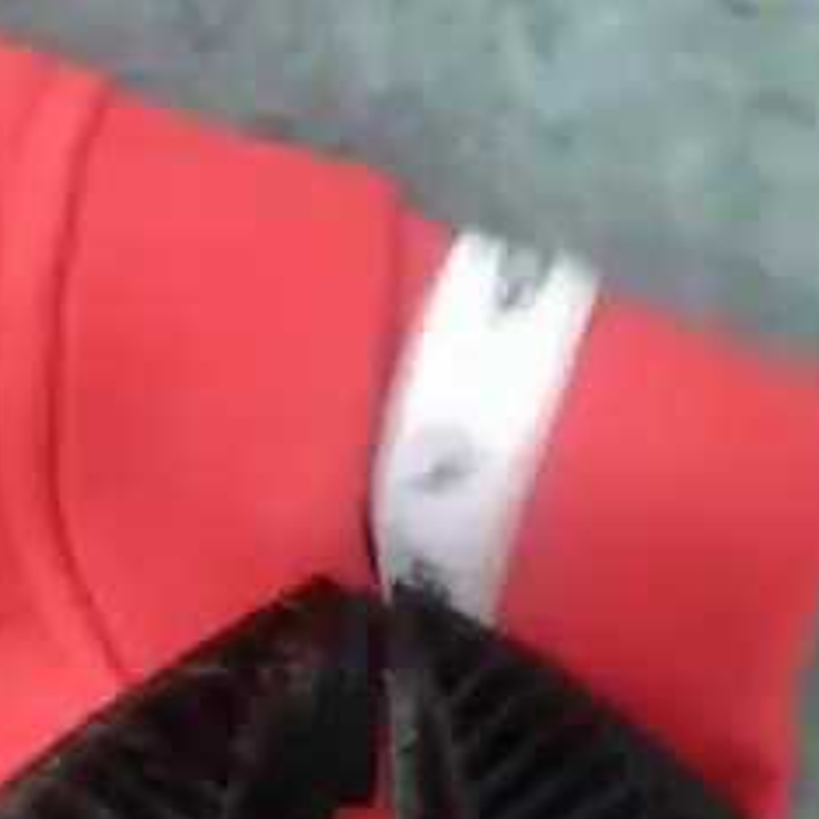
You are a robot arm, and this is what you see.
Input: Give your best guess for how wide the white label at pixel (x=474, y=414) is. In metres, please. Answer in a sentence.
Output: The real-world width of the white label at pixel (x=474, y=414) is close to 0.012 metres.
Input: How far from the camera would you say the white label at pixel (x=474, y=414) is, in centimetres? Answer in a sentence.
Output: The estimated depth of the white label at pixel (x=474, y=414) from the camera is 11.9 centimetres.
